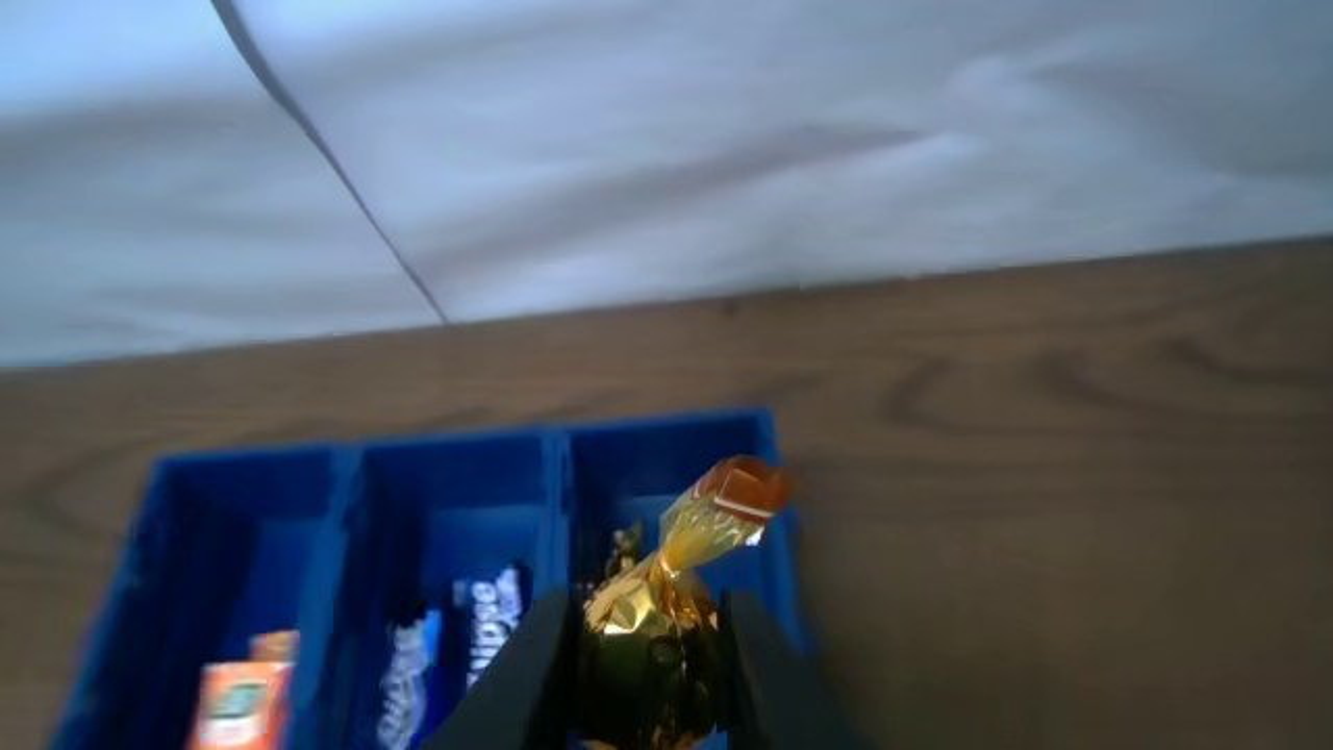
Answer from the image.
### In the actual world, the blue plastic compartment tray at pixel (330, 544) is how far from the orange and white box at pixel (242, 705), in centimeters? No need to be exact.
8

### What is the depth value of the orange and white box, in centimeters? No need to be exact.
30

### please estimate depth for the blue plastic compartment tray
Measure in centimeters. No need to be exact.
30

